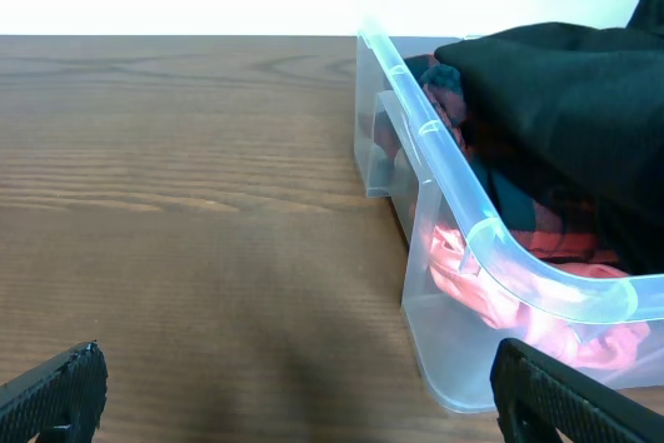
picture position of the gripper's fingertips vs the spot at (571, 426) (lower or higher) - Higher.
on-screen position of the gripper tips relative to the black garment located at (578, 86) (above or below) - Below.
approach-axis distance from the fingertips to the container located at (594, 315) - 2.1 cm.
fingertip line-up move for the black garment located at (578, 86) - 12.0 cm right, 4.8 cm up.
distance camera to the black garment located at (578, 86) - 16.7 cm.
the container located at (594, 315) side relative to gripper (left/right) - Right.
